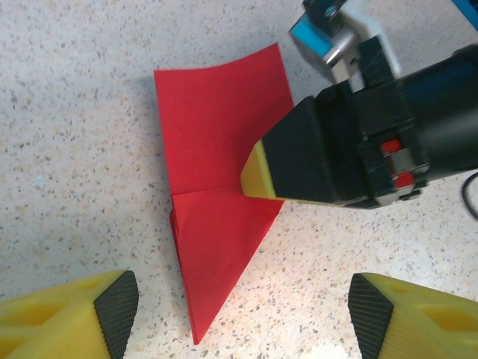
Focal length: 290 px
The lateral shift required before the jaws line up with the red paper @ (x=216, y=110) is 2.3 cm to the left.
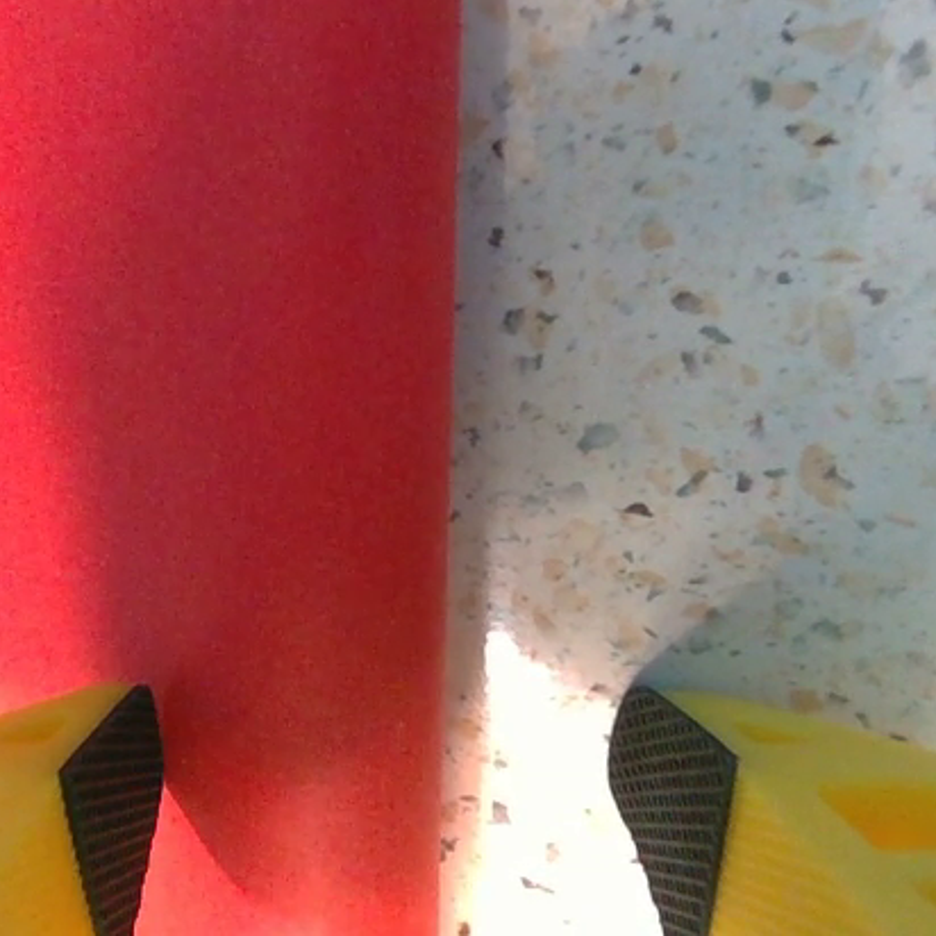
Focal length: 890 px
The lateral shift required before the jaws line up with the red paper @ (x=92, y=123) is 3.1 cm to the left.
